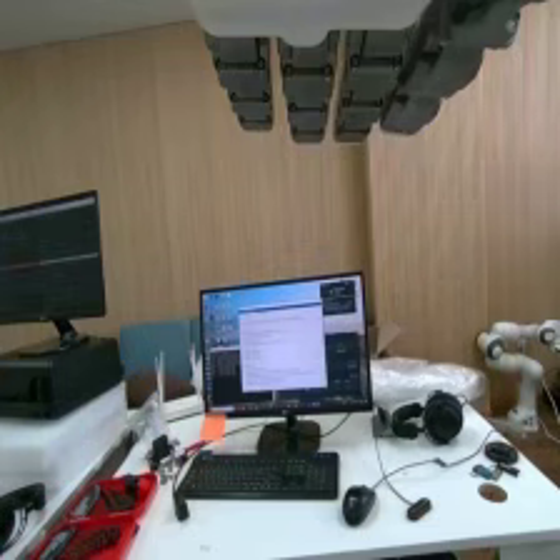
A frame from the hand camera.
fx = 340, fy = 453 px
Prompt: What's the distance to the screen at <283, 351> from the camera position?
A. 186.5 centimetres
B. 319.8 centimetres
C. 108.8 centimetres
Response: C.

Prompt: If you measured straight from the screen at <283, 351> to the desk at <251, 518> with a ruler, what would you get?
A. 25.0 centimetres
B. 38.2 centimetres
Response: B.

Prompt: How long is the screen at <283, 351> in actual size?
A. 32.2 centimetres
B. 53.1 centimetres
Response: B.

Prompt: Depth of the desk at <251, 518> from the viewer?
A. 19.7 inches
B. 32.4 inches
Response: B.

